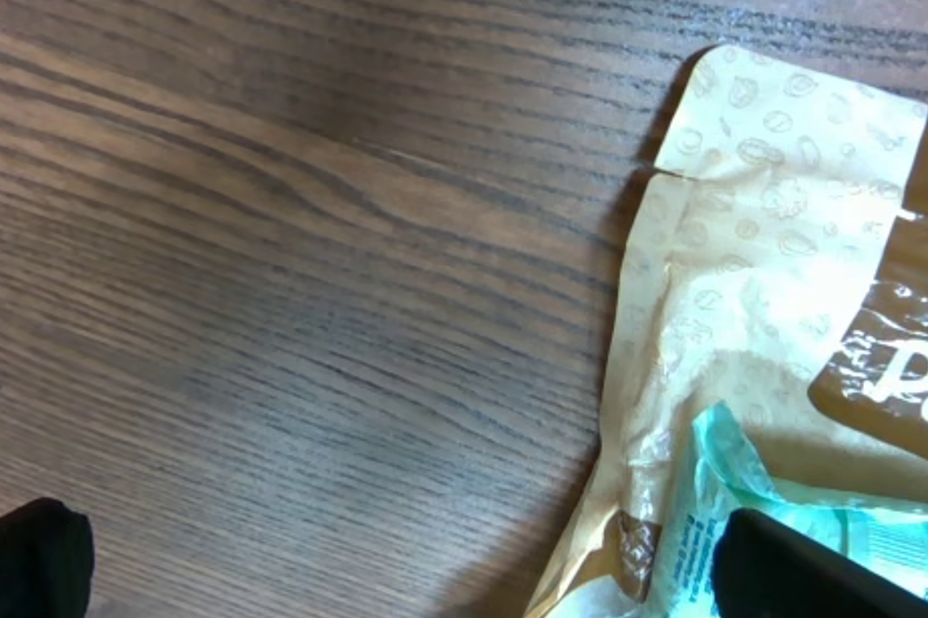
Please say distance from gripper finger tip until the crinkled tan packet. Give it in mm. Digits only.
110
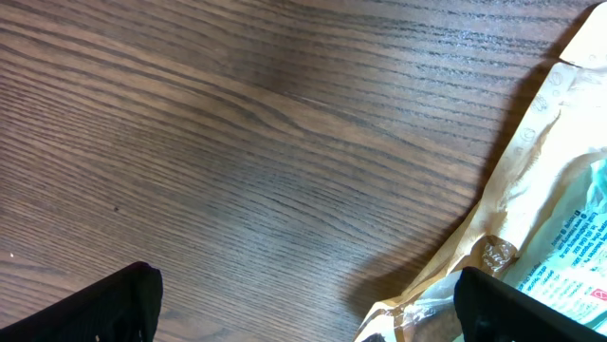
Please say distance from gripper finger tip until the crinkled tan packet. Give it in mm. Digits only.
132
